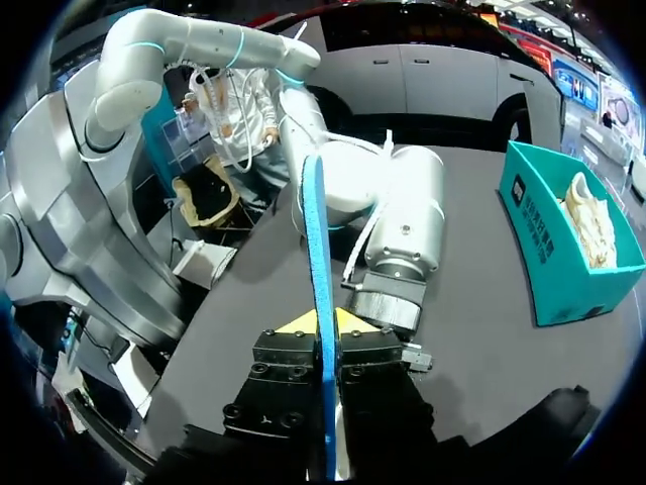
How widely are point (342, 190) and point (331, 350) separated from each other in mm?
200

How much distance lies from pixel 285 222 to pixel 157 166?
190.2 cm

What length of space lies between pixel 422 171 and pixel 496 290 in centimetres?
23.2

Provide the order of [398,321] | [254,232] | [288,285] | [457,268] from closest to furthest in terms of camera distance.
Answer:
1. [398,321]
2. [457,268]
3. [288,285]
4. [254,232]

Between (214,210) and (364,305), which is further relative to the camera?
(214,210)

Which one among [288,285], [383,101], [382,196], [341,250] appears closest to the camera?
[382,196]

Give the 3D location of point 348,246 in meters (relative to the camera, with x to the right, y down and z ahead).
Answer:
(0.041, 0.026, 0.413)

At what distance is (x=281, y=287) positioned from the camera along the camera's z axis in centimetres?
37.6

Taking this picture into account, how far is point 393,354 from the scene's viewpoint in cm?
7.4

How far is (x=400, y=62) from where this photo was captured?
1.571 metres

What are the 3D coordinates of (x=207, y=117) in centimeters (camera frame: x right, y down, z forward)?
(-62.3, -59.5, 86.7)

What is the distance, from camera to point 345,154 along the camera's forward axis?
0.272 meters

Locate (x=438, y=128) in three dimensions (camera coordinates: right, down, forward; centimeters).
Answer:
(124.6, -116.4, 197.1)

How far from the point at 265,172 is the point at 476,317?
115.8 centimetres

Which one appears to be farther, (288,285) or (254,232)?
(254,232)

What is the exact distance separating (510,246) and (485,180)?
0.248m

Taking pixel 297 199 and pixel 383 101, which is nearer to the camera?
pixel 297 199

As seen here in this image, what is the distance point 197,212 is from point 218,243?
34.5 cm

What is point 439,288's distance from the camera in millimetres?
301

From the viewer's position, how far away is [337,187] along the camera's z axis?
25.9 centimetres

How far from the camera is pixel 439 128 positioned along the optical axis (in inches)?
77.28

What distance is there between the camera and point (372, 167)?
0.273 m

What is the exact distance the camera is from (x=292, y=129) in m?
0.368
